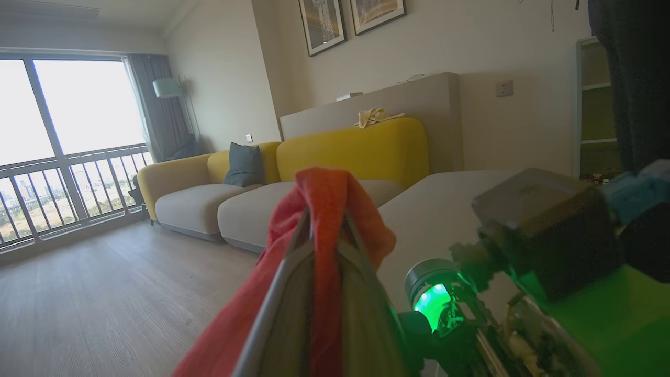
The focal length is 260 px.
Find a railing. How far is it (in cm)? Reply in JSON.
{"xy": [64, 190], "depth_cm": 249.9}
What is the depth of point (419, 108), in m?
1.386
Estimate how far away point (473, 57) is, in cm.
142.5
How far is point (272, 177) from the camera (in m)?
1.894
